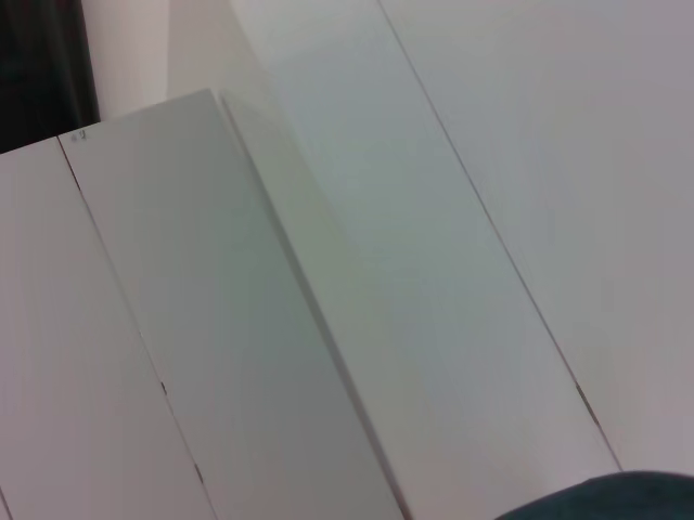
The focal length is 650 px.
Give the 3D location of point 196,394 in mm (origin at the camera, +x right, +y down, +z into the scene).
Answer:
(-352, 297, 1473)

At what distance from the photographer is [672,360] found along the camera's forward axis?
1.888ft

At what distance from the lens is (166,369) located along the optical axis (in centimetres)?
146.7

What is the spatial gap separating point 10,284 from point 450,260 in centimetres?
103.4

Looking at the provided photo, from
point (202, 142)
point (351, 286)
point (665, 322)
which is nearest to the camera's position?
point (665, 322)

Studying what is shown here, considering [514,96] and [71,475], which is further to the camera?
[71,475]

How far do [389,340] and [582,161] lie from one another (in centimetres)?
67.5

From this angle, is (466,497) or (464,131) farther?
(466,497)

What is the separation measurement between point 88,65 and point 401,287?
2.909 metres

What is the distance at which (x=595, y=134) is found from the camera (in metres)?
0.554

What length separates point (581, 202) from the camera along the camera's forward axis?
60.1cm

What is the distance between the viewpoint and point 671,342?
570 millimetres

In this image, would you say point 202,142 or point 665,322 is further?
point 202,142

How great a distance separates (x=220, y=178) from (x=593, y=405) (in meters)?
1.095

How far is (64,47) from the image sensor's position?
3.539 metres

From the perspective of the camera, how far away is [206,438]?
146.2 centimetres

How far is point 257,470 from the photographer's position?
1.472 metres

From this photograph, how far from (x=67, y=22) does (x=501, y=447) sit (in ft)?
10.736

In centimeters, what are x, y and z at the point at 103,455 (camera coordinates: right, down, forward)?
(-53.3, 41.2, 141.0)

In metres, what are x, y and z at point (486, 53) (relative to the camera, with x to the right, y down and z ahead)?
(0.127, -0.202, 0.638)

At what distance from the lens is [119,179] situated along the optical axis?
151.8cm

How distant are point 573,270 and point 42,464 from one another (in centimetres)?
120.2

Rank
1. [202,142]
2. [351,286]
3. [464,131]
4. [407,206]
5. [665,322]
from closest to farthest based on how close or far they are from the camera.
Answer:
[665,322] < [464,131] < [407,206] < [351,286] < [202,142]
